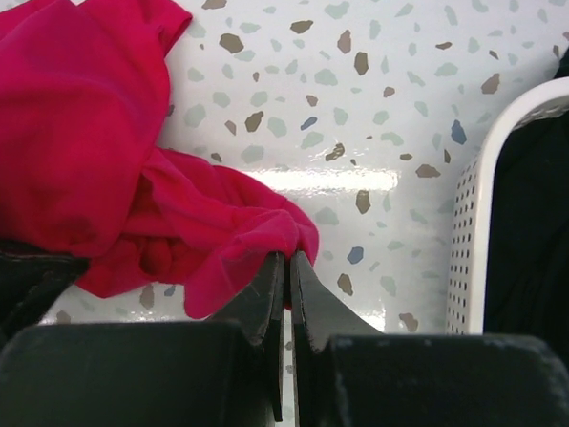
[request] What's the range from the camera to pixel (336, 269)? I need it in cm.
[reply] Roughly 31.4 cm.
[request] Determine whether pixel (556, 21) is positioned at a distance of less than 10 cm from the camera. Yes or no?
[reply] No.
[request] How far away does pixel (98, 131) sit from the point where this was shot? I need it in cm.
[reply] Roughly 23.7 cm.
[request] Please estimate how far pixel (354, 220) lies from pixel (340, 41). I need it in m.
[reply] Roughly 0.154 m.
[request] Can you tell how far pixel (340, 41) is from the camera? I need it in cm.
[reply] Roughly 32.2 cm.
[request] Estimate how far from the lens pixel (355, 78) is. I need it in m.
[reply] Roughly 0.321 m.
